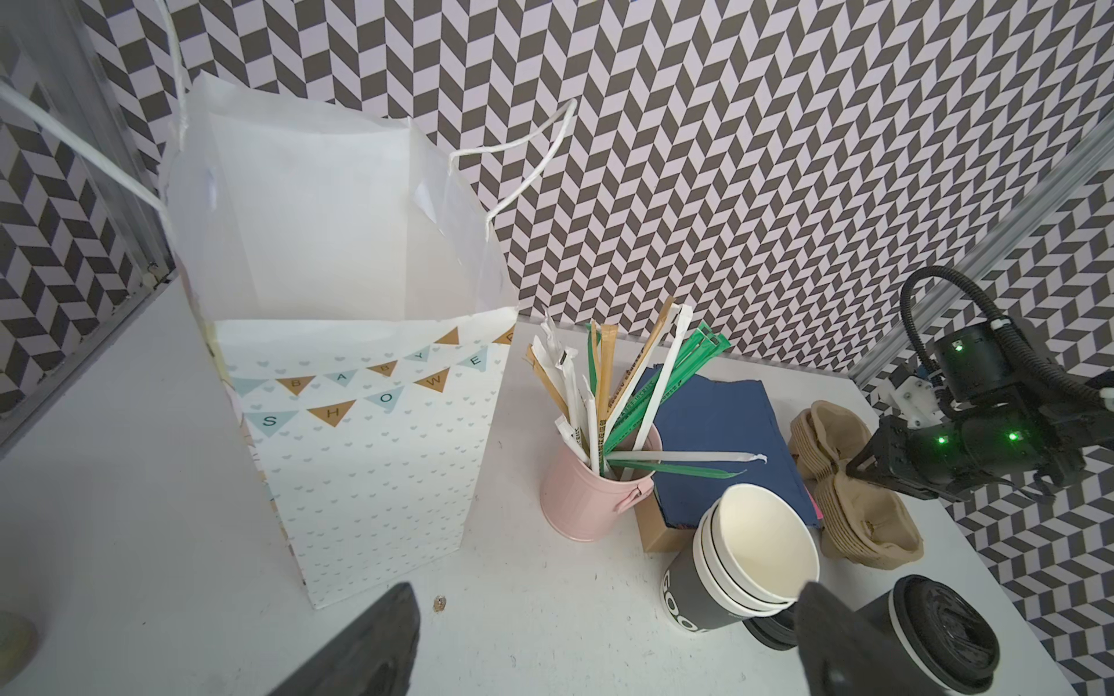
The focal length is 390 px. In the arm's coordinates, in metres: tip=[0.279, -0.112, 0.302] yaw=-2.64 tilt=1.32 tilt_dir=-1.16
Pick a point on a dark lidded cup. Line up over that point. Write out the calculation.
Dark lidded cup: pixel (941, 632)
Going straight down, the gripper lands: below the picture
Offset right in the picture ≈ 0.383 m
Offset up in the picture ≈ 0.075 m
Picture right, in the arm's axes = (cos(yaw), sin(yaw)) = (cos(-2.64), sin(-2.64)) = (-0.877, -0.481)
Picture up, in the arm's axes = (-sin(yaw), cos(yaw)) = (0.481, -0.877)
Move = offset right × picture right + offset up × picture up = 0.383 × (-0.877, -0.481) + 0.075 × (0.481, -0.877) = (-0.300, -0.250) m
Target = tip + move = (0.279, -0.112) + (-0.300, -0.250) = (-0.021, -0.362) m
Length of the move = √((-0.300)² + (-0.250)²) = 0.391 m
Lined up before moving (within 0.02 m)? 0.391 ≥ 0.02, so no
